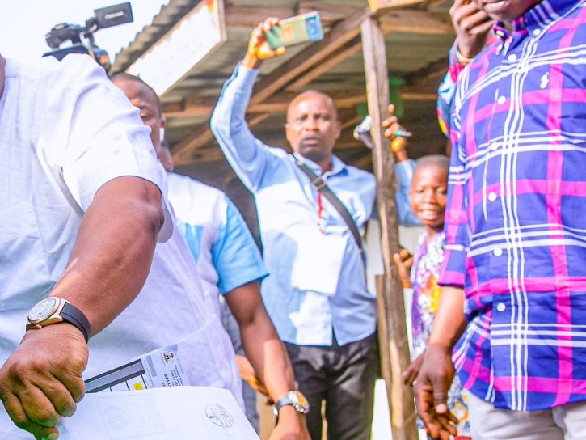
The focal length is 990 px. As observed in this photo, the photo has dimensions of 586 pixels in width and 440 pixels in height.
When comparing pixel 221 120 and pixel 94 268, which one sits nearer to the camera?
pixel 94 268

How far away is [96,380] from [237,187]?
561 centimetres

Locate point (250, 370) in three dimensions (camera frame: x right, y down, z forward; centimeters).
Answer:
(-17, 60, 391)

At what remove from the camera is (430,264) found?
4.17 metres

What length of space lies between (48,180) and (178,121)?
16.9ft

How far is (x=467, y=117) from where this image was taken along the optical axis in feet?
8.15

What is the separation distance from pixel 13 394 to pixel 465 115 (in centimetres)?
160

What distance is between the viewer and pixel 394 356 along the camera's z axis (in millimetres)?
4047

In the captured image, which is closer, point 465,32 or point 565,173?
point 565,173

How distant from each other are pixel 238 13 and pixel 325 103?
674mm

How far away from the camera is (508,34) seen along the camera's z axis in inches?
97.8

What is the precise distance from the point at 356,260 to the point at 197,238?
3.71 ft

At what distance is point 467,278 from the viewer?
246cm

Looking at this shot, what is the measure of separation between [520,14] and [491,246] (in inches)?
22.2

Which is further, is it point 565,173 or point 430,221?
point 430,221

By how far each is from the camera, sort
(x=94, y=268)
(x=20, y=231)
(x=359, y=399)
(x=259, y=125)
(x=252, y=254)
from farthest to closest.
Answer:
(x=259, y=125) > (x=359, y=399) > (x=252, y=254) > (x=20, y=231) > (x=94, y=268)

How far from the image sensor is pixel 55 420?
1189 millimetres

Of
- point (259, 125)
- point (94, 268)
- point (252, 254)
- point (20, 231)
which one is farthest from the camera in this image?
point (259, 125)

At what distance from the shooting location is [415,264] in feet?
14.2

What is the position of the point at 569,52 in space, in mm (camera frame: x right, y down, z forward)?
(595, -362, 2259)

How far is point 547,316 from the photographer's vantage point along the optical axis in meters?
2.12

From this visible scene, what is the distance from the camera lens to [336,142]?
24.6ft

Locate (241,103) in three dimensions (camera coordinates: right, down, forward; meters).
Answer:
(-0.24, -0.53, 4.54)
